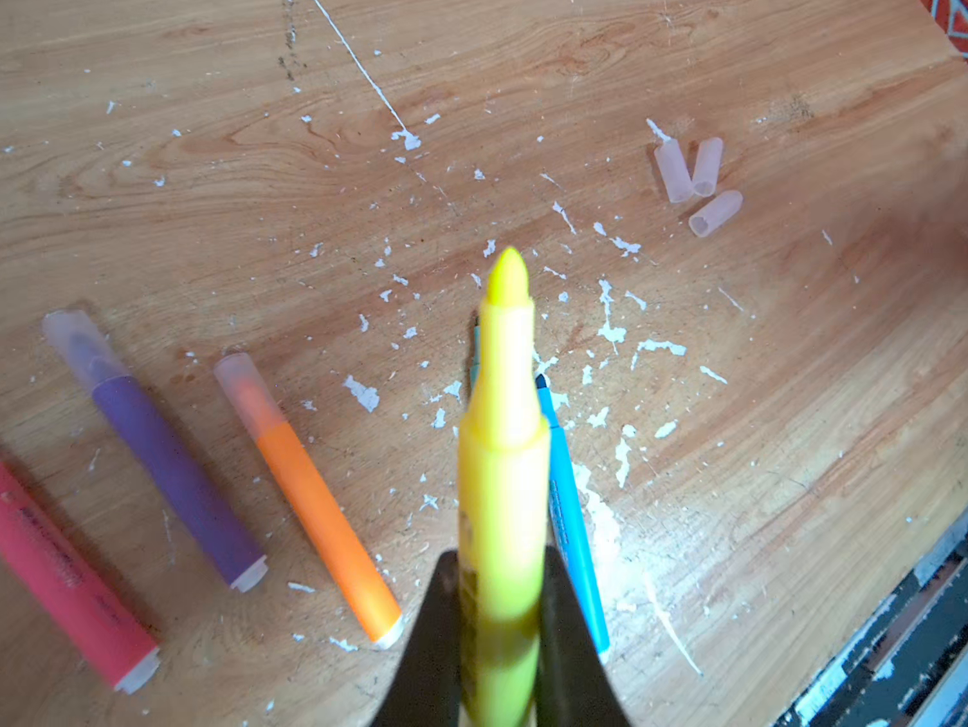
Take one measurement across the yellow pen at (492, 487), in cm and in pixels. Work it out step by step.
Real size ≈ 1.3 cm
Endpoints: (458, 487), (547, 487)
Apparent size = 547 − 458 = 89 px
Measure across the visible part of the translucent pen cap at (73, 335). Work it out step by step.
Real size ≈ 3.7 cm
Endpoints: (55, 311), (106, 380)
Apparent size = √((106 − 55)² + (380 − 311)²) = 86 px
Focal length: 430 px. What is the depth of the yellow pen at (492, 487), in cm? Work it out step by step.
Distance = focal length × real size / apparent size = 430 × 1.3 / 89 = 6.3 cm
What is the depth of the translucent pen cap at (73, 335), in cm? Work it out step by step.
Distance = focal length × real size / apparent size = 430 × 3.7 / 86 = 18.5 cm
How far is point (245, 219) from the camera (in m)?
0.22
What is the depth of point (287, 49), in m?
0.25
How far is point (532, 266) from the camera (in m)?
0.25
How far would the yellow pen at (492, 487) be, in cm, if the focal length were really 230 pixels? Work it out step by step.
Distance = focal length × real size / apparent size = 230 × 1.3 / 89 = 3.4 cm
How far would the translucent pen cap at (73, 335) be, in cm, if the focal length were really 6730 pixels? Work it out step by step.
Distance = focal length × real size / apparent size = 6730 × 3.7 / 86 = 289.5 cm
